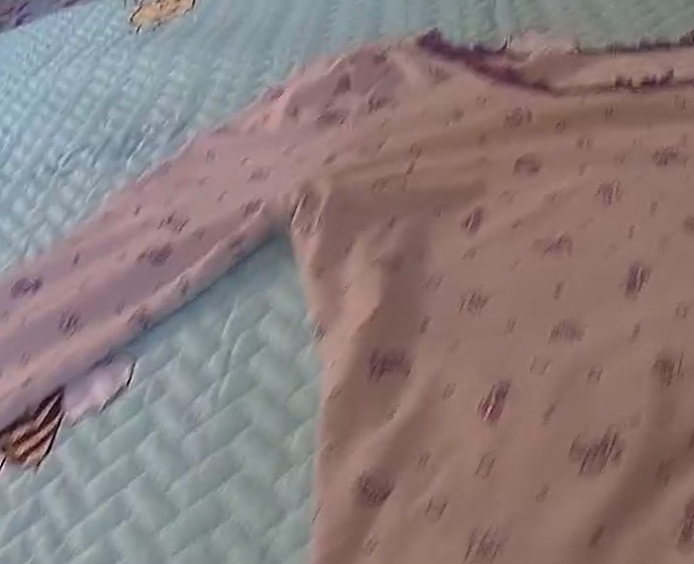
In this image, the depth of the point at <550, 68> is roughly 438 mm.
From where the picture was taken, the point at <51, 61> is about 664 mm away.
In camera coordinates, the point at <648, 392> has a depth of 245 mm.
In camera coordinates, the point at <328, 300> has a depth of 309 mm.
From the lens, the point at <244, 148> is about 435 mm away.
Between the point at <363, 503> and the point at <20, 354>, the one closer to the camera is the point at <363, 503>.
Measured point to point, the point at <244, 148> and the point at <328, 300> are 163 mm apart.
